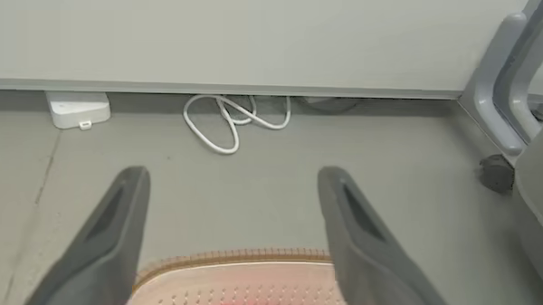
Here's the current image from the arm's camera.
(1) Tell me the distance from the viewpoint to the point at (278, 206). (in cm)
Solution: 68.2 cm.
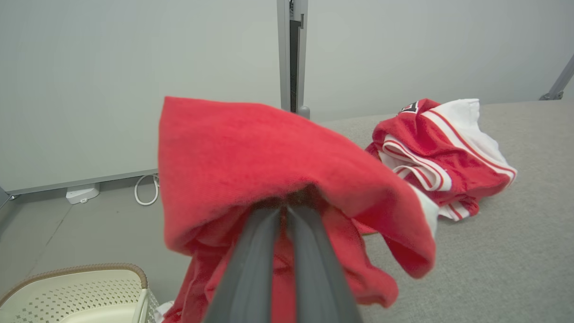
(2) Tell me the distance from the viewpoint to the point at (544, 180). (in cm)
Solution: 28.5 cm.
